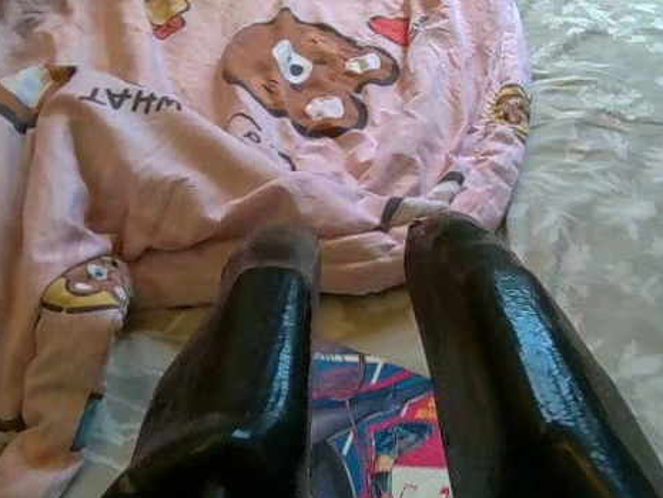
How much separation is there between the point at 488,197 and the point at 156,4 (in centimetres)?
48.1

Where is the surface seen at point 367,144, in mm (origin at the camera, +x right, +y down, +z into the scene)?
(32, -97, 531)

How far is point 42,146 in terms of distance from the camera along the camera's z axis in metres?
0.399

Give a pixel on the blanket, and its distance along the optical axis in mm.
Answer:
(188, 112), 427 mm

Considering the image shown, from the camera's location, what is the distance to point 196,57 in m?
0.620

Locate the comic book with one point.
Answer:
[372,470]

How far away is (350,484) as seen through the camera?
33.9cm

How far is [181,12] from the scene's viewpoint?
2.265 ft

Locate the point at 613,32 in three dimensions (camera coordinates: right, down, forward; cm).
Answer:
(37.6, -28.9, 73.4)

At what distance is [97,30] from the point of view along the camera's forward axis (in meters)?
0.641

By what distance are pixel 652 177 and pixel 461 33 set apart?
266 millimetres

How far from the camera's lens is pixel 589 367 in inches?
2.51

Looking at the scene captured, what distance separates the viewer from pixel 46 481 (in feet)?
1.084

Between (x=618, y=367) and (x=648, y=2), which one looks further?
(x=648, y=2)

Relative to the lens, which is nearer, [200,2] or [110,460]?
[110,460]

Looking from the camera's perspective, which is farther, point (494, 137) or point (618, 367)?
point (494, 137)

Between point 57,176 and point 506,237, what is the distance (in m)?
0.350

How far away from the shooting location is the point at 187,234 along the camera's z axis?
402 millimetres

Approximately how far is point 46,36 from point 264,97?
261 mm
